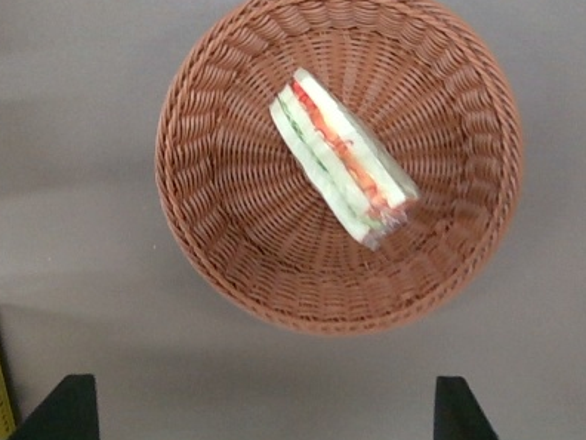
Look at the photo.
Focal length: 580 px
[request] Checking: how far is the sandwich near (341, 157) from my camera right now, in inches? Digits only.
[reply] 16.1
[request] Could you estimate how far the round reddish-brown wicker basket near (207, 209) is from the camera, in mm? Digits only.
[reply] 499
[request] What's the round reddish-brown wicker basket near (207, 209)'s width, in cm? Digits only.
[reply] 29.0
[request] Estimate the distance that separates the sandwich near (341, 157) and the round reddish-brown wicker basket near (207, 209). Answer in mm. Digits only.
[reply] 147
